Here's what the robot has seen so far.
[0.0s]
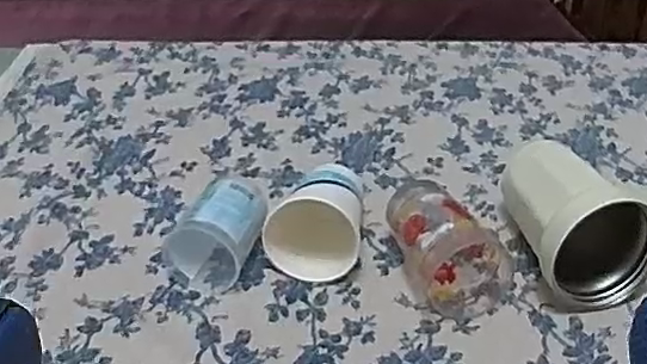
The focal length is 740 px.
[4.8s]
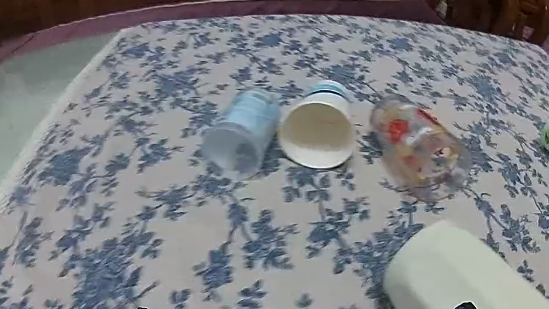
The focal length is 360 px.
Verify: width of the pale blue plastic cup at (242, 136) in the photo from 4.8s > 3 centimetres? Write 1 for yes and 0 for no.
1
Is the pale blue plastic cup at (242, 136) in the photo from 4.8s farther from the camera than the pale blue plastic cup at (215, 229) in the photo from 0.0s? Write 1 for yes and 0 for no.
0
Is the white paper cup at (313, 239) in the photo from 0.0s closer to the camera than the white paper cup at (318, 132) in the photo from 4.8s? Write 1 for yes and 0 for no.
0
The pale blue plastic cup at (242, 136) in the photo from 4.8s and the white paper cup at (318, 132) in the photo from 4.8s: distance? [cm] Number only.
7.1
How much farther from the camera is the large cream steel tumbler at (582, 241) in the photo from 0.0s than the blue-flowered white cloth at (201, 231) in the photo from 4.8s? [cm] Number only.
22.7
